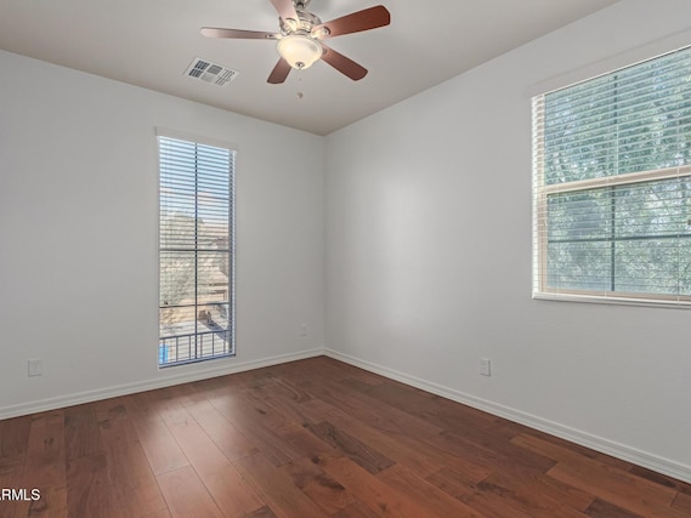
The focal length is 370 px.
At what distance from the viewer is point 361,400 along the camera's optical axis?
10.2 ft

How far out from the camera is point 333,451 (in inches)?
89.8

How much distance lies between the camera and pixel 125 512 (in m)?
1.72

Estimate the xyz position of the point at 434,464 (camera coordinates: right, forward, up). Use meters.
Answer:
(0.51, 2.15, -1.18)

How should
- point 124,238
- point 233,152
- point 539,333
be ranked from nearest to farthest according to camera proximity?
point 539,333, point 124,238, point 233,152

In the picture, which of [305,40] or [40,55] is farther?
[40,55]

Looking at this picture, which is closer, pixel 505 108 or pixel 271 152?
pixel 505 108

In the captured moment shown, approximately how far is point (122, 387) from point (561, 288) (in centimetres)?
357

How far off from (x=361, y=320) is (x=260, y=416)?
1619 millimetres

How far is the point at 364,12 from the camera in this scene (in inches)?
71.4

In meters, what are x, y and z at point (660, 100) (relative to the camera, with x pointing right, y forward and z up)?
(1.77, 2.11, 0.89)

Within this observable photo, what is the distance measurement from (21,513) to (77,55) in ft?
9.64

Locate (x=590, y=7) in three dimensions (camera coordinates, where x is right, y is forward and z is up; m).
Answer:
(1.48, 2.26, 1.51)

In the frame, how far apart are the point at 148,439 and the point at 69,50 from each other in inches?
110

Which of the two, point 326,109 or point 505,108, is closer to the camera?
point 505,108

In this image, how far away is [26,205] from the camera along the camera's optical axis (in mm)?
2806

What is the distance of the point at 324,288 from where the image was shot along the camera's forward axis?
4.60 m

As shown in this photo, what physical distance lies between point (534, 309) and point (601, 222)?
0.70 meters

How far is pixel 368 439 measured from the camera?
244 cm

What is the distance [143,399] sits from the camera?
310 cm

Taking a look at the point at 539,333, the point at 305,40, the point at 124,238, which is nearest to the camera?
the point at 305,40

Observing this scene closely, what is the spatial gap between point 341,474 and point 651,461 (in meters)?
1.73

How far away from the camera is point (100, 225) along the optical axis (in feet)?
10.2
